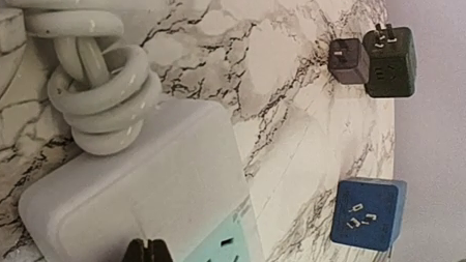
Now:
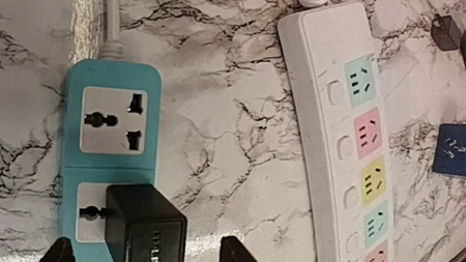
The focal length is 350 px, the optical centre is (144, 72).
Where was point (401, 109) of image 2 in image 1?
[288, 202]
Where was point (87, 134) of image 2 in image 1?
out of view
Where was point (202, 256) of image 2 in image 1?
out of view
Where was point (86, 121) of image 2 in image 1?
out of view
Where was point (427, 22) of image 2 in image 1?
[323, 50]
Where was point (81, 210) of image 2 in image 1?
out of view
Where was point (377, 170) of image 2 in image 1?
out of view
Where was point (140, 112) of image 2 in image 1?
out of view
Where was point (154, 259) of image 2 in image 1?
out of view
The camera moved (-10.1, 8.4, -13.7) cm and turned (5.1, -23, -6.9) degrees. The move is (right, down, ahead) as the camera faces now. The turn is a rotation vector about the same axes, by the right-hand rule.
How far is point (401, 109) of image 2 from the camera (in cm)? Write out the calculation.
Match in image 1: (288, 202)
Lens distortion: too large to triangulate
Estimated depth ≈ 28.9 cm
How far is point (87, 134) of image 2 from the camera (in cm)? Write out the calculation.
Match in image 1: out of view, so can't triangulate
Estimated depth ≈ 17.3 cm
